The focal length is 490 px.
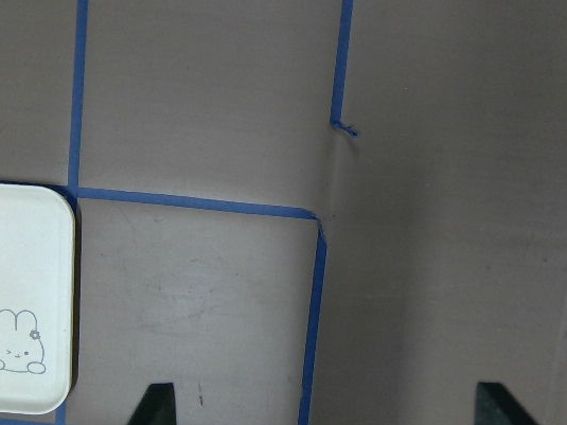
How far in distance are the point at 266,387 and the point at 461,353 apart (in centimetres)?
19.4

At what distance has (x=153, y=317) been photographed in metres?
0.48

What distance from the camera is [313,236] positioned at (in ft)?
1.54

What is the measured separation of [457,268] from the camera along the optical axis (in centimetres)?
46.7

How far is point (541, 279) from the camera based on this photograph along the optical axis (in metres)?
0.47

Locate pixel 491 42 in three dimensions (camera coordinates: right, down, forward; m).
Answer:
(0.190, -0.155, 0.447)

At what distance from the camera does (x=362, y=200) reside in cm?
46.4

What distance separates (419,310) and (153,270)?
0.851ft

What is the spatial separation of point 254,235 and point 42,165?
0.21 m

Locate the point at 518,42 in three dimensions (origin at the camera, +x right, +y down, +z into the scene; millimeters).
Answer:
(215, -155, 446)

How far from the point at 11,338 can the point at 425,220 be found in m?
0.42

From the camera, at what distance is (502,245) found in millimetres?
464

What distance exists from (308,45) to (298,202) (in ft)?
0.48

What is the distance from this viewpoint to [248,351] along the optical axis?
1.578 feet

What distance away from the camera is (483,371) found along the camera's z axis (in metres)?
0.48

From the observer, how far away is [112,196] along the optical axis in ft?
1.54

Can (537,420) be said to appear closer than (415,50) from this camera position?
No

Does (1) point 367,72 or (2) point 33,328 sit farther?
(2) point 33,328

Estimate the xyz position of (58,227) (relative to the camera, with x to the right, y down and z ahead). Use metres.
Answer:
(-0.214, 0.014, 0.472)

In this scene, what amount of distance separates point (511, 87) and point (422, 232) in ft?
0.51
